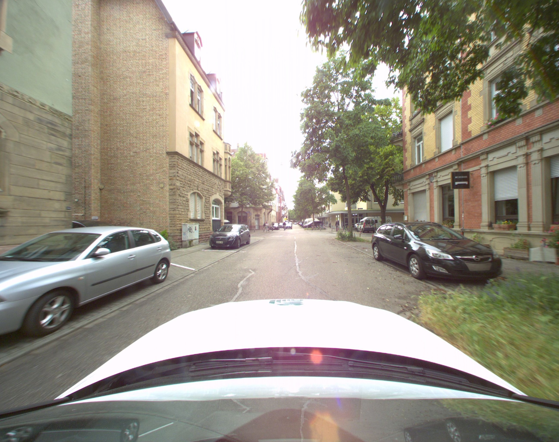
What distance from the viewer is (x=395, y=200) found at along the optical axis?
105 feet

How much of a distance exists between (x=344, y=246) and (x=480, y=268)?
8.17m

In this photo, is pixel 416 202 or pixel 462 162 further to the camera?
pixel 416 202

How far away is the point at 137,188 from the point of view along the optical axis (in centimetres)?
1192

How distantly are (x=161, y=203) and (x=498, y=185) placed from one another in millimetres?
16112

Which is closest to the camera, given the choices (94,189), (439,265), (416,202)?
(439,265)

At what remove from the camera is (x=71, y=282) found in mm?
3160

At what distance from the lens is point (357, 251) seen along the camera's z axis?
34.9ft

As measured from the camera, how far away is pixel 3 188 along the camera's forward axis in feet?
15.9

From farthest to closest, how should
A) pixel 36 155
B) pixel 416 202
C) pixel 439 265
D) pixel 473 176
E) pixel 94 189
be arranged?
1. pixel 416 202
2. pixel 94 189
3. pixel 473 176
4. pixel 36 155
5. pixel 439 265

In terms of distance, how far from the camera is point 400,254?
6425mm

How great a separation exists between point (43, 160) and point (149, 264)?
4.22 meters

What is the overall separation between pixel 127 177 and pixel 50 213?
7.12m

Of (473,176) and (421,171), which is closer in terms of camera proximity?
(473,176)

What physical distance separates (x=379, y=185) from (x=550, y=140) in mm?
24399

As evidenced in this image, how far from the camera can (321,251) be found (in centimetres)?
1034

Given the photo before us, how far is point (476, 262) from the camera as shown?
4.67 metres

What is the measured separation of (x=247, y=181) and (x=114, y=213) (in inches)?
794

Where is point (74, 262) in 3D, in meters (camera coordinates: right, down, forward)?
(-3.32, 0.67, 3.32)

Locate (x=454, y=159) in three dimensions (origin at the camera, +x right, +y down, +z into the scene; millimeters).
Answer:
(8883, -3104, 10889)

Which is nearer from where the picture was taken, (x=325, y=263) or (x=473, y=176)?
(x=325, y=263)

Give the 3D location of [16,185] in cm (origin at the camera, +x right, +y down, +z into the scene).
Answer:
(-644, -82, 504)

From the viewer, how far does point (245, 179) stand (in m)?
31.3
